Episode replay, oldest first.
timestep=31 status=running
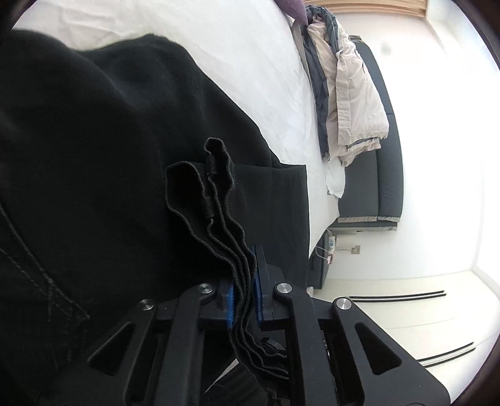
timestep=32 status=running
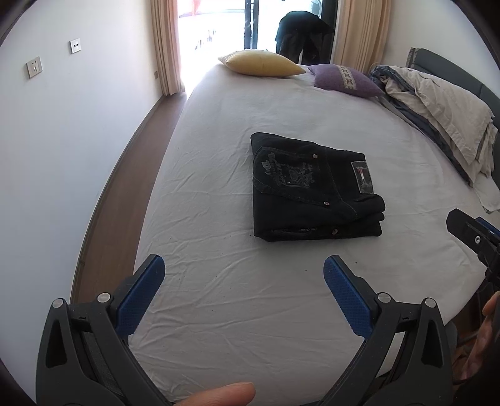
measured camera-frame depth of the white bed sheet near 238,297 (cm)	30.2
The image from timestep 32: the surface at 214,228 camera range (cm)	37.6
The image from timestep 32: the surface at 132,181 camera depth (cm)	137.4
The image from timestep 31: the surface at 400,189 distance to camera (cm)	130.0
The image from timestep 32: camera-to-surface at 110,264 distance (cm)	100.1
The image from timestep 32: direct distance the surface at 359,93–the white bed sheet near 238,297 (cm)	113.4
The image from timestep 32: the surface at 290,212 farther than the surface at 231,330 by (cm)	7.9
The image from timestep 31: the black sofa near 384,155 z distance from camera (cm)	131.4
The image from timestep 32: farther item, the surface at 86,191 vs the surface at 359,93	surface at 86,191
